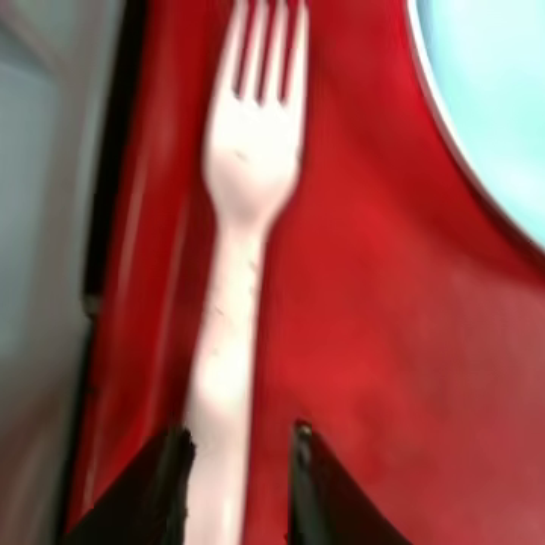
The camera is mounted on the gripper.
Input: Across and up/down, how far is the white plastic fork located at x=247, y=168 from where the TCP is pointing? Measure in metres.
Output: Adjust 0.003 meters right and 0.039 meters up.
